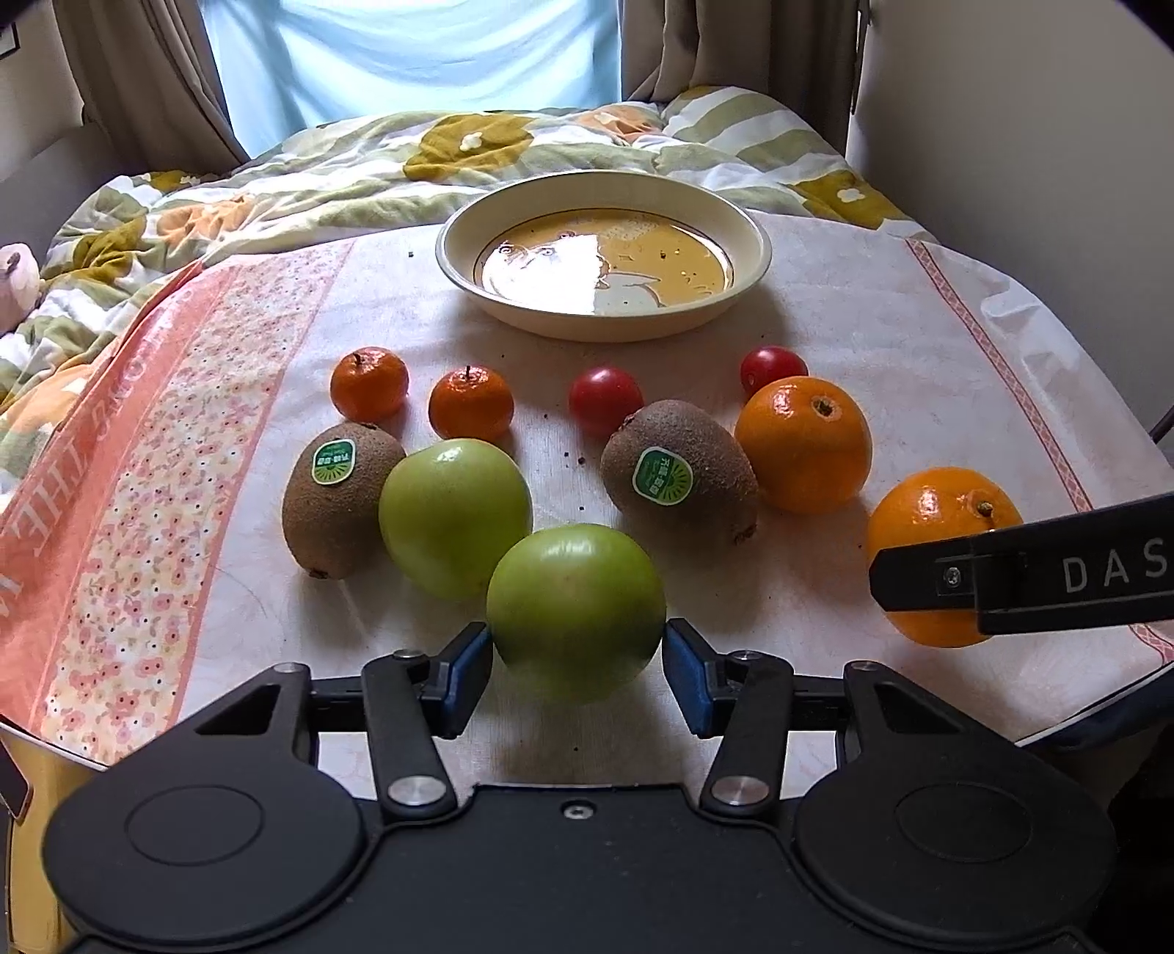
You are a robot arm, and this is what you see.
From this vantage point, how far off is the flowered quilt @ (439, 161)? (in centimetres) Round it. 85
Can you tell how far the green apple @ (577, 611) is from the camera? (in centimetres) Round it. 13
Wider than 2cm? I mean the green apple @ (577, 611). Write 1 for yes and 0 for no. 1
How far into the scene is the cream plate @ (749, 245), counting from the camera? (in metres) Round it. 0.30
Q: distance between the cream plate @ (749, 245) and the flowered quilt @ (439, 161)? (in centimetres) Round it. 82
